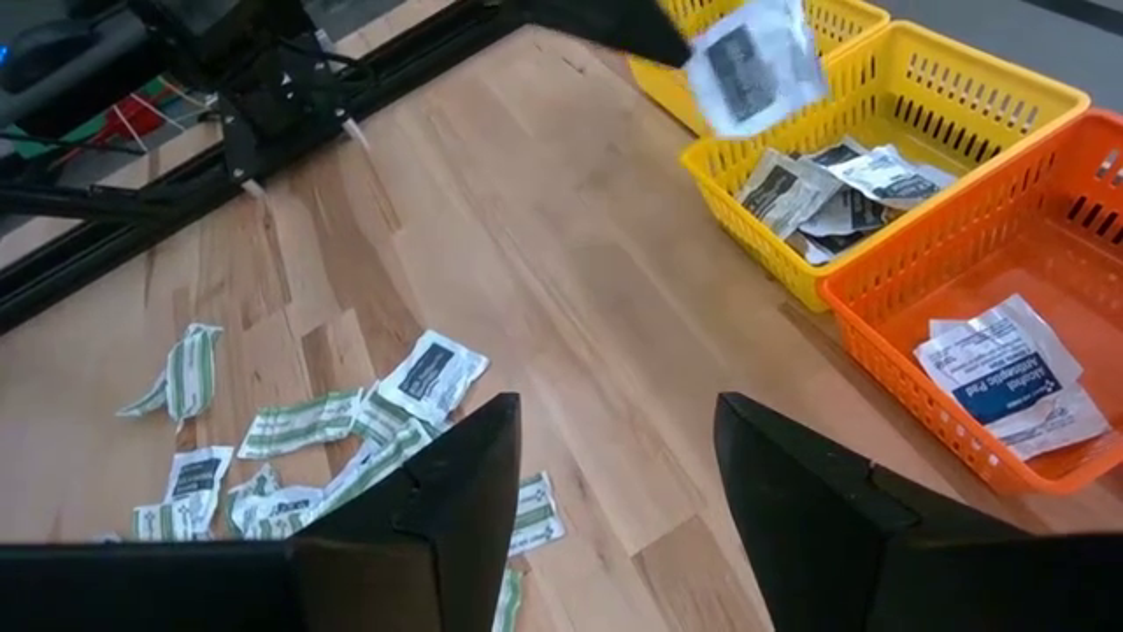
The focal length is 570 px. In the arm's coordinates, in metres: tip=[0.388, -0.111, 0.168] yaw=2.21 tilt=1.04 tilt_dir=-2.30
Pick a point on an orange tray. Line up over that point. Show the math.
Orange tray: at (1020, 236)
Spot straight below the gripper: (732, 592)
Offset right in the picture ≈ 0.170 m
Offset up in the picture ≈ 0.153 m
Picture right, in the arm's axes = (cos(yaw), sin(yaw)) = (cos(2.21), sin(2.21)) = (-0.597, 0.803)
Picture up, in the arm's axes = (-sin(yaw), cos(yaw)) = (-0.803, -0.597)
Move = offset right · picture right + offset up · picture up = 0.170 · (-0.597, 0.803) + 0.153 · (-0.803, -0.597) = (-0.224, 0.045) m
Target = tip + move = (0.388, -0.111) + (-0.224, 0.045) = (0.164, -0.066) m
Length of the move = √((-0.224)² + 0.045²) = 0.228 m
Lined up before moving (within 0.02 m)? 0.228 ≥ 0.02, so no
